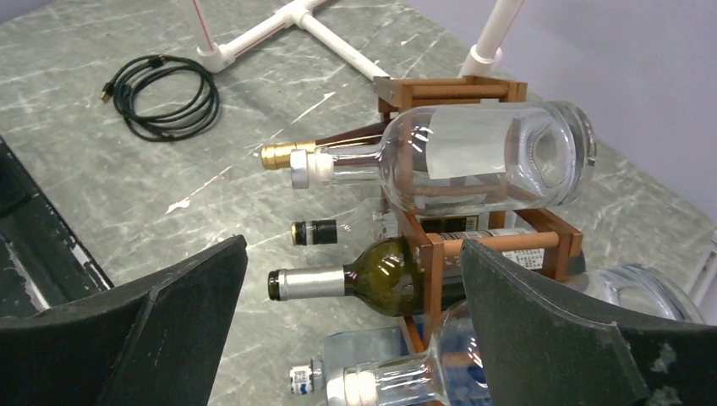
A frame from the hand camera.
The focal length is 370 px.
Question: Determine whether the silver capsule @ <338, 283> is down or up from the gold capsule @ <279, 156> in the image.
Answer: Down.

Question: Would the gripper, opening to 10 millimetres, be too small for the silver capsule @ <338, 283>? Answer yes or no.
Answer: Yes.

